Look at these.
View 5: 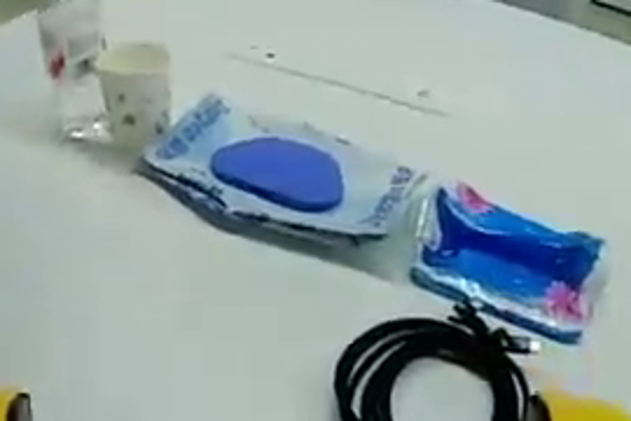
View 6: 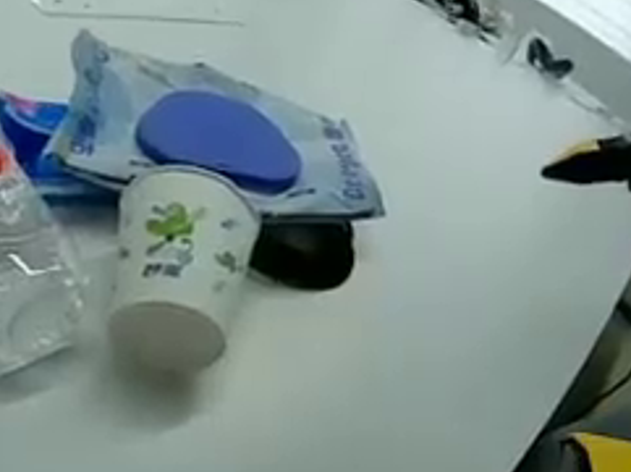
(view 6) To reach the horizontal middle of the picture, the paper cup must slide right.
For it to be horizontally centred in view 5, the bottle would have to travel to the right.
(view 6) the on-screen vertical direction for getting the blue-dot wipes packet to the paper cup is down
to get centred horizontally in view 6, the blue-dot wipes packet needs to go right.
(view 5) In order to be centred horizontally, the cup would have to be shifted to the right.
